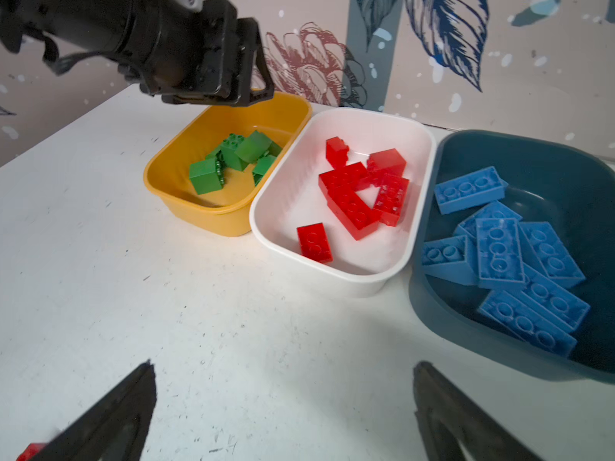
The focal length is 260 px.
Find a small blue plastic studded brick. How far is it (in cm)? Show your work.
Location: (479, 188)
Opposite edges: (466, 174), (476, 205)
Size in the image = √((476 - 466)² + (205 - 174)²) = 33 px
Actual size ≈ 3.9 cm
Distance = focal length × actual size / size in the image = 260 × 3.9 / 33 = 30.7 cm
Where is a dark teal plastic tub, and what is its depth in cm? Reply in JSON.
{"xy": [566, 189], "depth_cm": 29.6}
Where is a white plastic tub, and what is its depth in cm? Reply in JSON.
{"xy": [290, 204], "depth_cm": 35.3}
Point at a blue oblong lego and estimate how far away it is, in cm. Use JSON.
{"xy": [502, 308], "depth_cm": 23.8}
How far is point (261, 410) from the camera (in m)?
0.227
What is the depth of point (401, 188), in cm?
32.7
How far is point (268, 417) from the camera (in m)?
0.224
